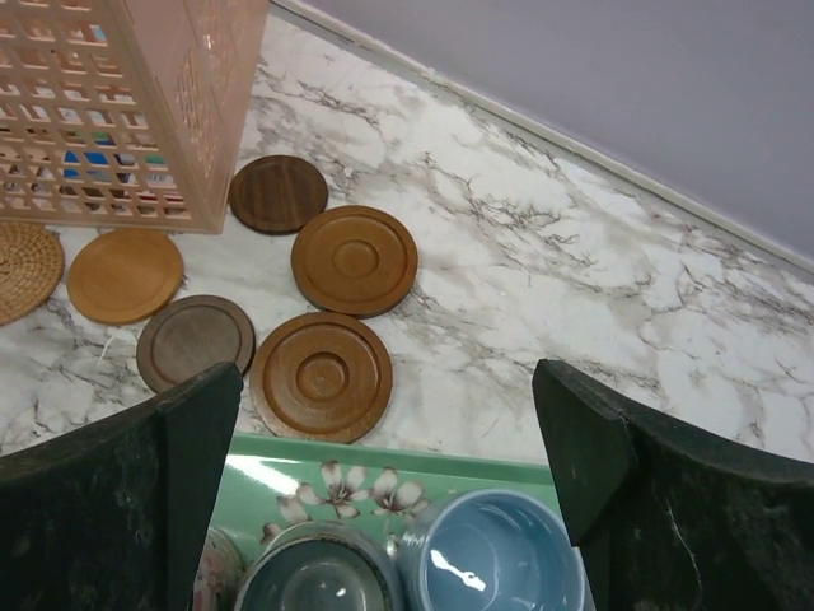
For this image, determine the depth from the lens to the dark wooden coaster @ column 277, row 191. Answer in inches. I'd estimate 18.2 inches.
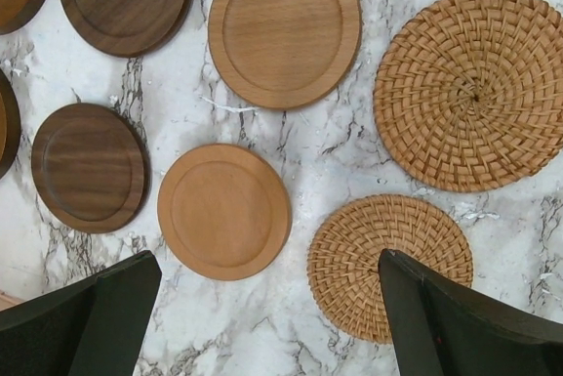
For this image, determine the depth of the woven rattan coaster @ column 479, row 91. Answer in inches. I'd estimate 8.1 inches.
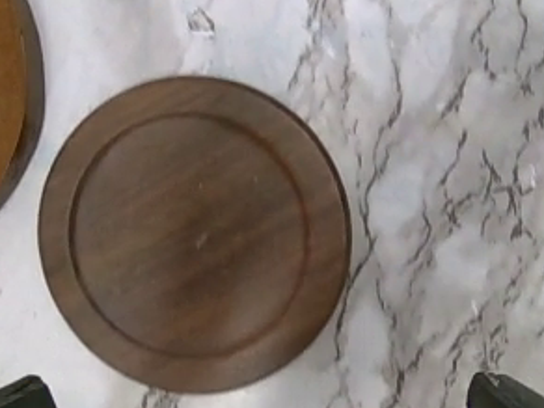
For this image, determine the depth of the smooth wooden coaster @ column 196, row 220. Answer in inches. I'd estimate 8.1 inches.
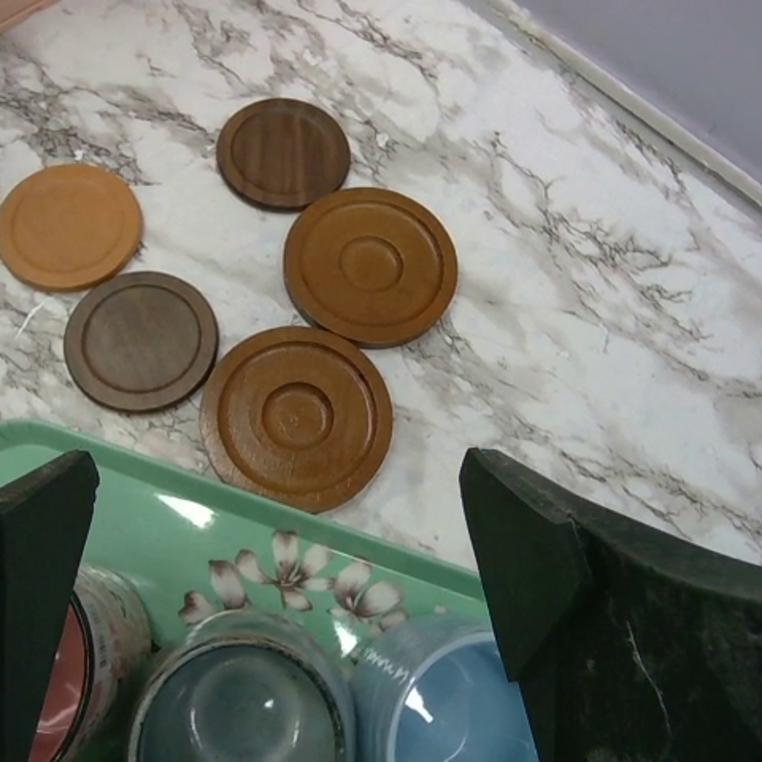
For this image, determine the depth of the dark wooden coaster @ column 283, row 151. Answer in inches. I'd estimate 16.5 inches.
